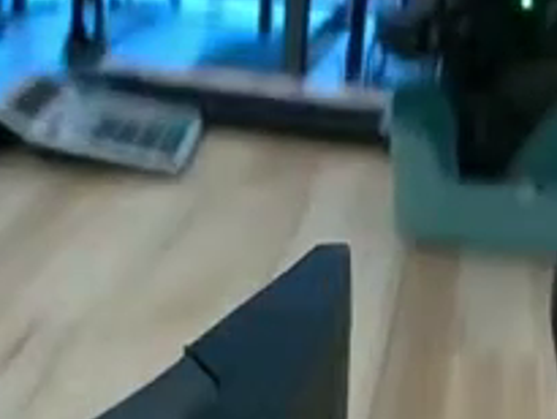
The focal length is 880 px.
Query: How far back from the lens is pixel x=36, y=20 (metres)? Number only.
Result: 4.329
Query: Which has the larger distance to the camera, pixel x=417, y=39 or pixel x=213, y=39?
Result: pixel x=213, y=39
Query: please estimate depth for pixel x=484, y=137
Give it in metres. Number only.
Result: 0.547
